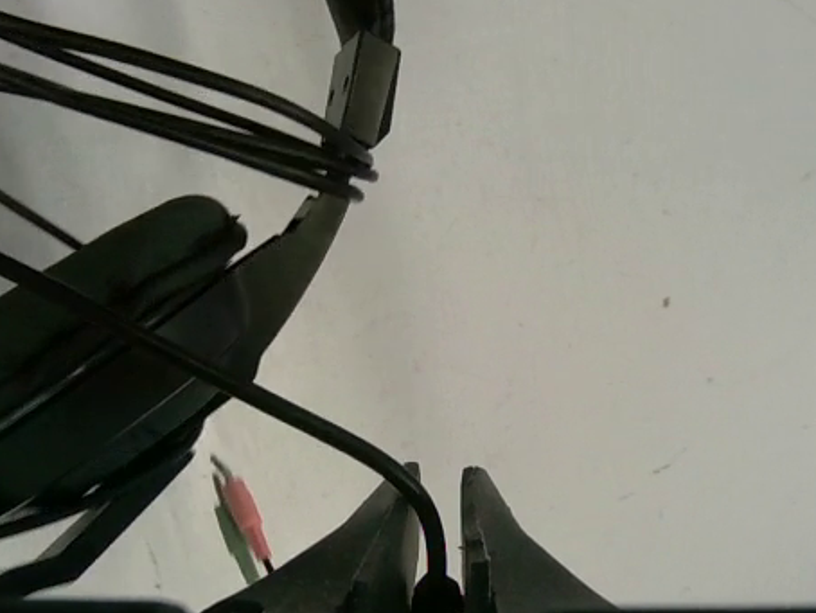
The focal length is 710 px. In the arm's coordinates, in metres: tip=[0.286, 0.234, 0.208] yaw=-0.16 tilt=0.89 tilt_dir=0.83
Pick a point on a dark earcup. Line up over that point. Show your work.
Dark earcup: at (83, 403)
Spot straight below the gripper: (210, 377)
Gap right in the picture: about -0.063 m
Gap up in the picture: about 0.017 m, after correcting for the viewing angle (in raw pixels, the point is below the landing spot)
Picture right, in the arm's axes = (cos(yaw), sin(yaw)) = (cos(-0.16), sin(-0.16)) = (0.987, -0.159)
Picture up, in the arm's axes = (-sin(yaw), cos(yaw)) = (0.159, 0.987)
Move = gap right * picture right + gap up * picture up = -0.063 * (0.987, -0.159) + 0.017 * (0.159, 0.987) = (-0.059, 0.027) m
Goal = tip + move = (0.286, 0.234) + (-0.059, 0.027) = (0.227, 0.261) m
Distance to move = sqrt((-0.059)^2 + 0.027^2) = 0.065 m
Lined up before moving (within 0.02 m)? 0.065 >= 0.02, so no
